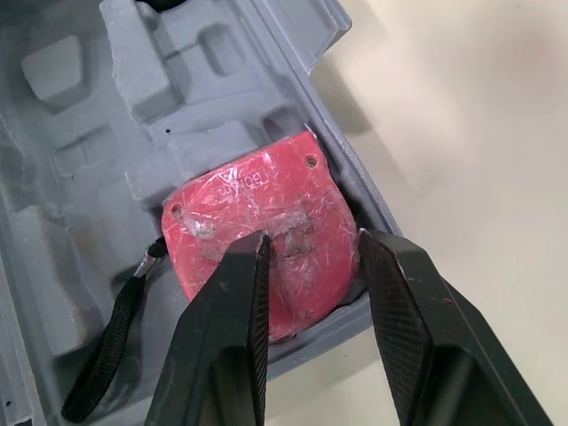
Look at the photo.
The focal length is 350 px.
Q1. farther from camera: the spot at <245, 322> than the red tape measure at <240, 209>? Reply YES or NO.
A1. NO

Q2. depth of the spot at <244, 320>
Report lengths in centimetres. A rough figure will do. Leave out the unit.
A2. 6

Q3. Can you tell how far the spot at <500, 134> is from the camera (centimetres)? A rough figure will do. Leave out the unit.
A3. 12

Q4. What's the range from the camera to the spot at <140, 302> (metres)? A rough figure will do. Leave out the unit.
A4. 0.12

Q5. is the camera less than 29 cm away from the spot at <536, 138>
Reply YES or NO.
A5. YES

